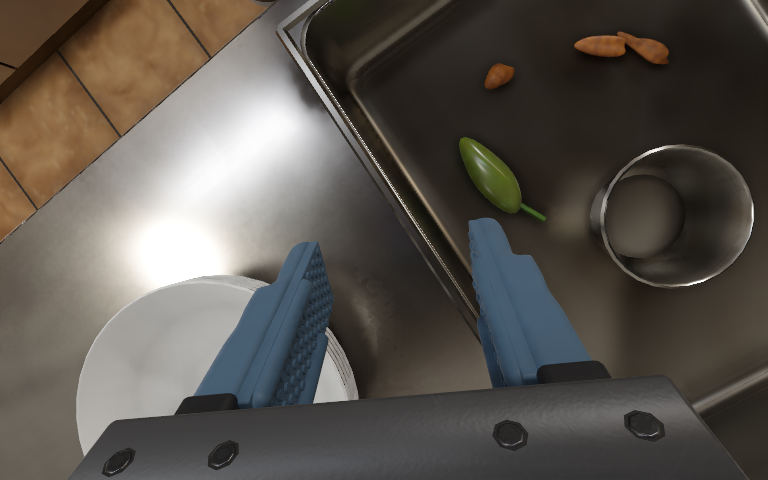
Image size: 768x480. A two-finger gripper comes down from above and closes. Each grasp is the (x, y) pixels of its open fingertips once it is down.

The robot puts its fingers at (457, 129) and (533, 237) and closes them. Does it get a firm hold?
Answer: Yes

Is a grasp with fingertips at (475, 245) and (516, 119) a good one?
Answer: No

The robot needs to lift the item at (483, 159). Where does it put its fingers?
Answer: [[465, 203], [524, 164]]

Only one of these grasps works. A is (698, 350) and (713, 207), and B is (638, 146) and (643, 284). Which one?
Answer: B

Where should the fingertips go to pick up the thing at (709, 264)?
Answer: [[632, 284], [643, 146]]

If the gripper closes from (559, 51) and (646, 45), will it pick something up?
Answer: No

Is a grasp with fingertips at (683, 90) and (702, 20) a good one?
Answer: No

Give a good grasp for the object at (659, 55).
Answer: [[613, 80], [624, 18]]

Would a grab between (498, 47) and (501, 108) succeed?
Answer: Yes

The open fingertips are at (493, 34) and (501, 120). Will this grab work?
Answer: Yes

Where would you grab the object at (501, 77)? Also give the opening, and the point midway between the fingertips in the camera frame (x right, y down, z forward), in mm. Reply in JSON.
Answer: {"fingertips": [[473, 66], [524, 90]], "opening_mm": 37, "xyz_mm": [76, -107, 262]}

